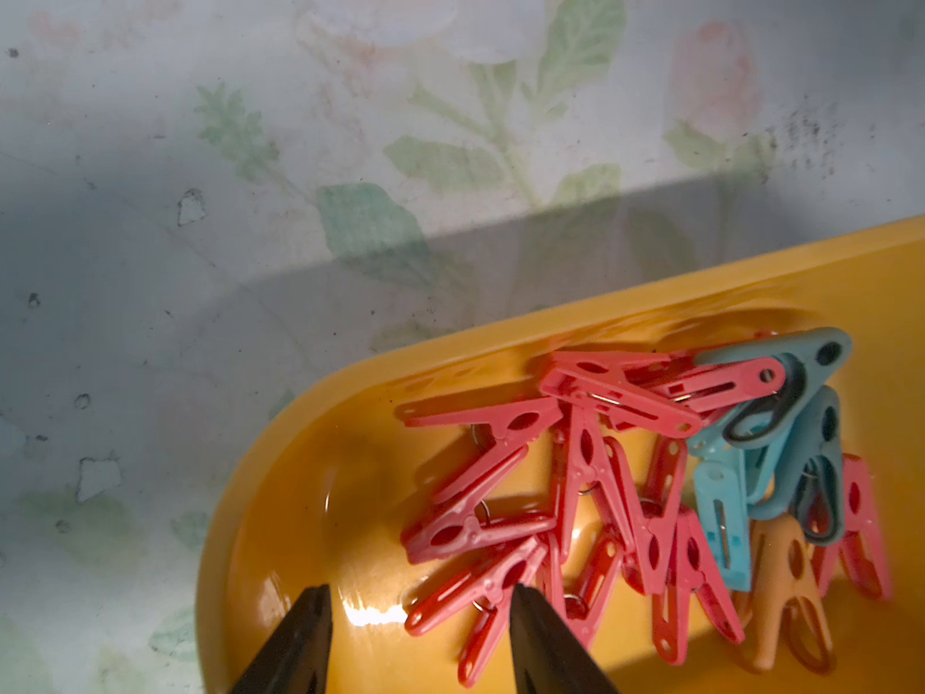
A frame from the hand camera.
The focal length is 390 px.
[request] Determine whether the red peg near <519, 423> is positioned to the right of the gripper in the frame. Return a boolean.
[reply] true
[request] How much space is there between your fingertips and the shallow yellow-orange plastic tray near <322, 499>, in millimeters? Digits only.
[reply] 56
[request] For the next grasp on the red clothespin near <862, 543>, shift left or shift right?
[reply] right
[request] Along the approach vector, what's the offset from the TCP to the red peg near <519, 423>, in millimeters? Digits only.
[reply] 56
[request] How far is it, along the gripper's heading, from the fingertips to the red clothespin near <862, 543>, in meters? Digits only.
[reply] 0.046
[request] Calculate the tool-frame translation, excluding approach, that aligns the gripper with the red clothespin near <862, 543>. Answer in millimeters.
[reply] 175 right, then 39 down
